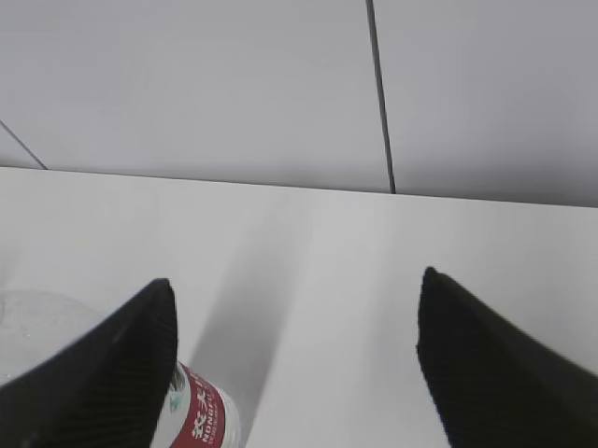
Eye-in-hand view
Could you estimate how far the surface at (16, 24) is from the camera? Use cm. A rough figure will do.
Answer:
around 37 cm
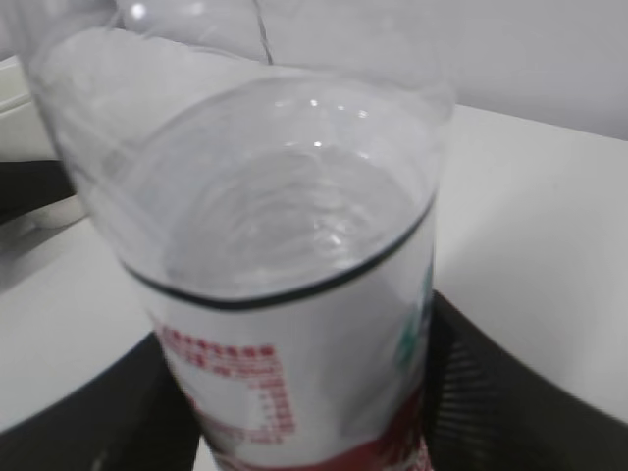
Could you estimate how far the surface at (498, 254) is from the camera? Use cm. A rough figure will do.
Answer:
around 23 cm
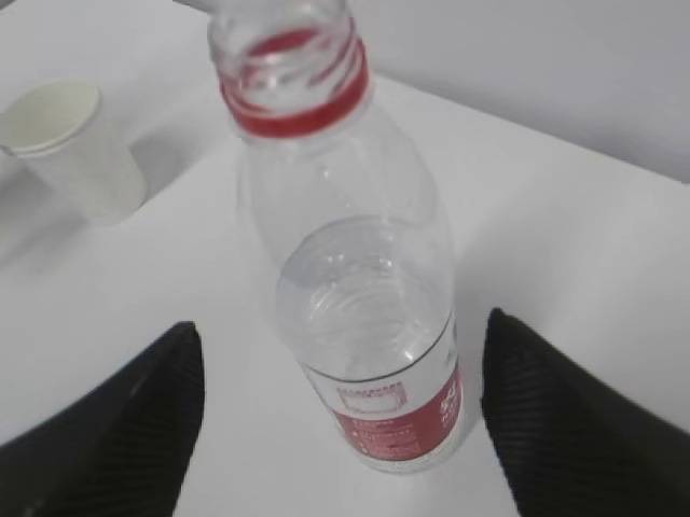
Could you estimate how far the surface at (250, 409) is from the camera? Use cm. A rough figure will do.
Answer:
around 30 cm
